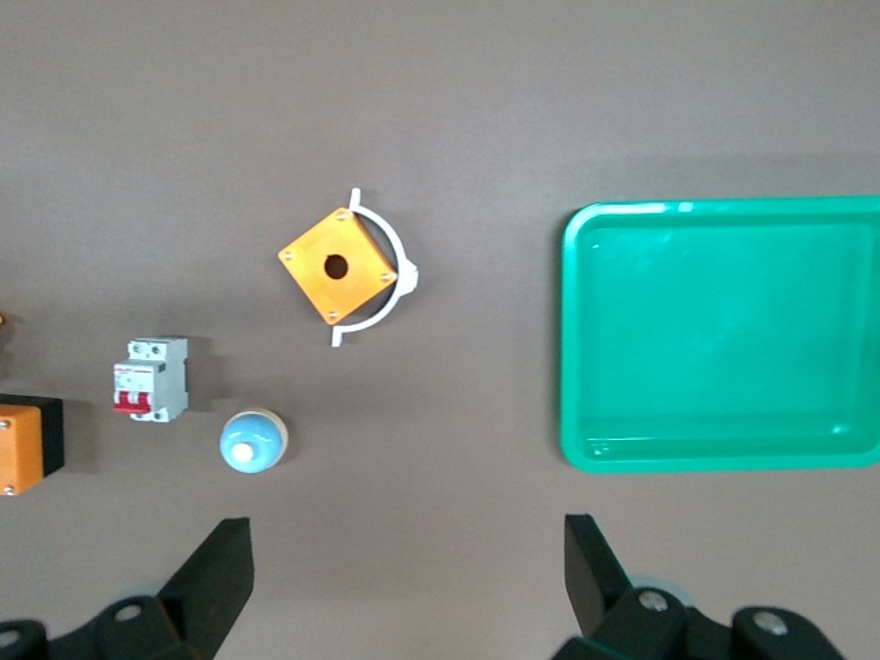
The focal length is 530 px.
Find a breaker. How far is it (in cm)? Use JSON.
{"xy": [151, 378], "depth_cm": 47.8}
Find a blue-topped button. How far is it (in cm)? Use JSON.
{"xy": [255, 433], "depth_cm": 52.0}
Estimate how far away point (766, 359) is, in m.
0.53
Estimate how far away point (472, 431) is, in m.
0.55
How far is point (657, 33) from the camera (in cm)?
48.5
